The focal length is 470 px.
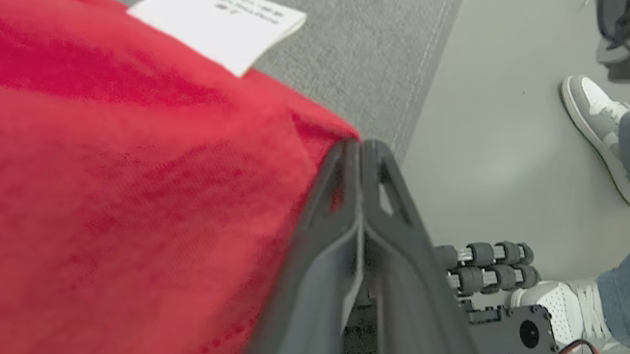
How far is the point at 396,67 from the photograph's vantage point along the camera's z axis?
0.765 feet

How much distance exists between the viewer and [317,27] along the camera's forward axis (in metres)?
0.209

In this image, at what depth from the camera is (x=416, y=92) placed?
23.8cm

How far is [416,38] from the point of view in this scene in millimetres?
246

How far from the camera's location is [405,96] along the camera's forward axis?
0.232 metres

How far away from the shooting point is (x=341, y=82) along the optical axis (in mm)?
210

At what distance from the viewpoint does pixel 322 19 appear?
0.212 meters
